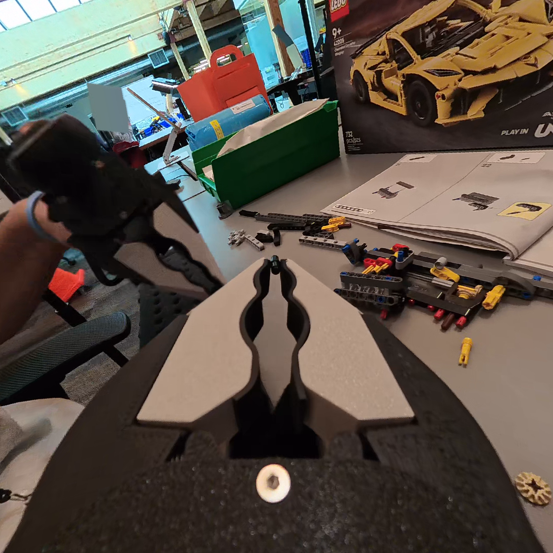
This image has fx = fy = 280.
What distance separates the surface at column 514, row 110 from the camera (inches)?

about 15 in

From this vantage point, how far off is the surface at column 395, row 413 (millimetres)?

about 63 mm

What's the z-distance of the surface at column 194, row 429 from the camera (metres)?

about 0.06 m

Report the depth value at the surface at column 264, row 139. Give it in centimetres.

about 53 cm

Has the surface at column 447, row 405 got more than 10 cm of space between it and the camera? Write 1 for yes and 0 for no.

0

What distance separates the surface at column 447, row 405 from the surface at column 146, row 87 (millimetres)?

about 6188 mm

